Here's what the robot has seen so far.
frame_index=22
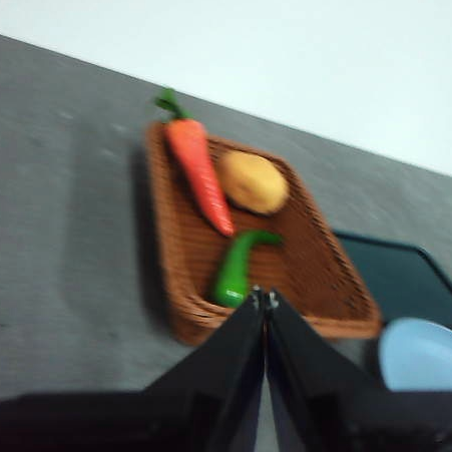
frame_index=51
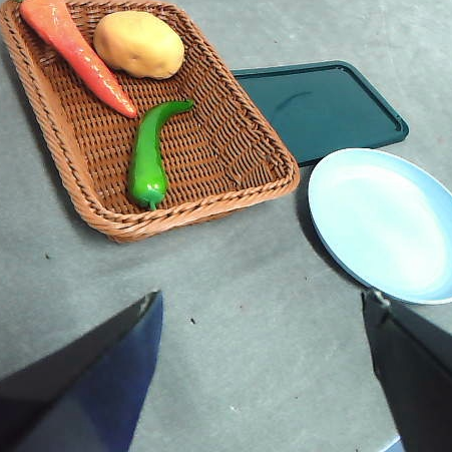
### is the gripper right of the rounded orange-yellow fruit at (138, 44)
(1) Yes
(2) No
1

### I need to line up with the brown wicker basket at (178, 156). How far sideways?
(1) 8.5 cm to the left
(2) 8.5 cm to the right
1

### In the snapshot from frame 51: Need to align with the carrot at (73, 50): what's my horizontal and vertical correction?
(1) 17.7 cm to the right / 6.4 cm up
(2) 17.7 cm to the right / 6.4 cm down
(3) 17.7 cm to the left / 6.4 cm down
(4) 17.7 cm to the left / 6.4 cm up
4

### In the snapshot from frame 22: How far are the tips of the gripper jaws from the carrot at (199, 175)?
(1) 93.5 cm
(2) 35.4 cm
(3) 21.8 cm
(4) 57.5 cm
2

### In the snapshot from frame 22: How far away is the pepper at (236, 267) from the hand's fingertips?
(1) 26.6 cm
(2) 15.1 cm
1

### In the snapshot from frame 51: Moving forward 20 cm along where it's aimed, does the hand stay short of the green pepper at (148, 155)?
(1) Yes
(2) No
1

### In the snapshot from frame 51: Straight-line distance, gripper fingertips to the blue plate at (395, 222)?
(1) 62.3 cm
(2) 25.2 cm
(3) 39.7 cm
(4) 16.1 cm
3

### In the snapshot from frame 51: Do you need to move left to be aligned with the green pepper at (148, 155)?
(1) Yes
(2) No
1

